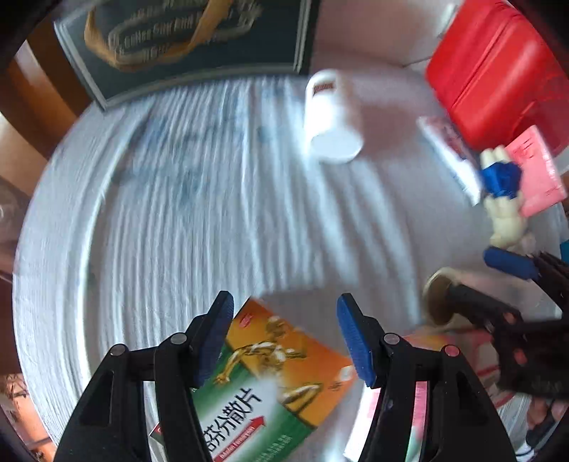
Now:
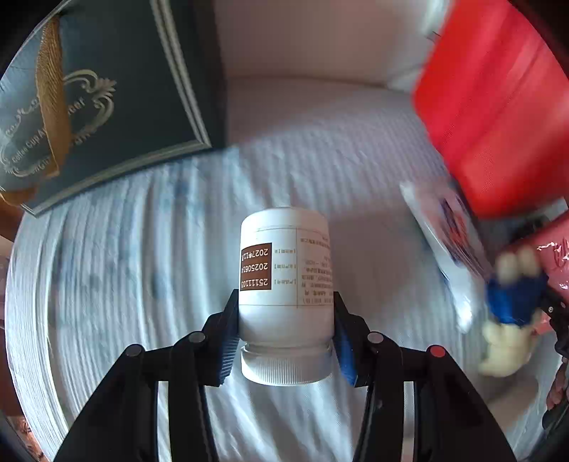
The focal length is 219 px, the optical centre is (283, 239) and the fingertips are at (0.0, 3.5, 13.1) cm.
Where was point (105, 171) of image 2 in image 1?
[213, 69]
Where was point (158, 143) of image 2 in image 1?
[267, 59]
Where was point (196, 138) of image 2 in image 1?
[293, 64]
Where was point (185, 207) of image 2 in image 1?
[283, 97]
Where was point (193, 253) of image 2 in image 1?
[293, 119]
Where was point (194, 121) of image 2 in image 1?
[298, 52]
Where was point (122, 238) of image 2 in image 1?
[226, 110]
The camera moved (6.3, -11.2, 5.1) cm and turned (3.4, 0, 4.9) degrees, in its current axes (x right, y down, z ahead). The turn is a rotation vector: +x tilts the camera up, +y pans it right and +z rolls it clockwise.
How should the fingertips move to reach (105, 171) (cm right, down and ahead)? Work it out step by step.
Match in image 1: (213, 69)
Lens distortion: too large to triangulate
Depth by eye ~ 15.4 cm
Right of the camera ~ -17.8 cm
Down from the camera ~ -6.8 cm
From the fingertips = (right, down, depth) - fingertips = (-17.8, -6.8, 15.4) - (0.0, 3.5, 13.1) = (-17.8, -10.3, 2.3) cm
Would closing now pinch that exact spot? no
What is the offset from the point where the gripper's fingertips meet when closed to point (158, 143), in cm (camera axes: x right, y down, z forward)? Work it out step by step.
Match in image 1: (267, 59)
Lens distortion: too large to triangulate
Depth by eye ~ 16.0 cm
Right of the camera ~ -11.4 cm
Down from the camera ~ -8.7 cm
From the fingertips = (right, down, depth) - fingertips = (-11.4, -8.7, 16.0) - (0.0, 3.5, 13.1) = (-11.4, -12.2, 2.9) cm
Would closing now pinch that exact spot? no
